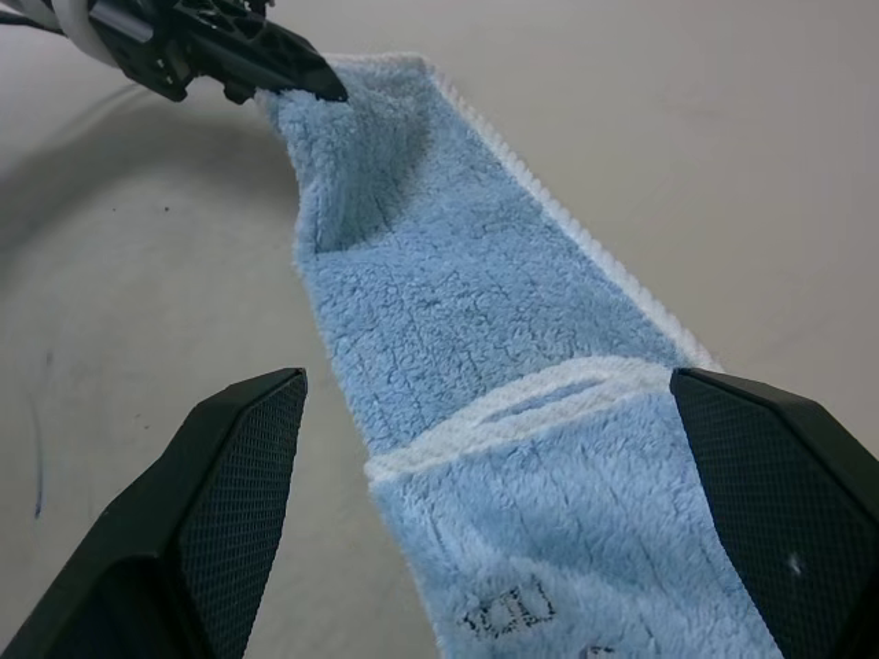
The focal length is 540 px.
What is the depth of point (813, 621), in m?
0.064
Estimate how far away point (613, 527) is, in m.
0.136
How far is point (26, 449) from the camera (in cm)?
19.3
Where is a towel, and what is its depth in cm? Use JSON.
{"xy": [501, 356], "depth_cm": 18.6}
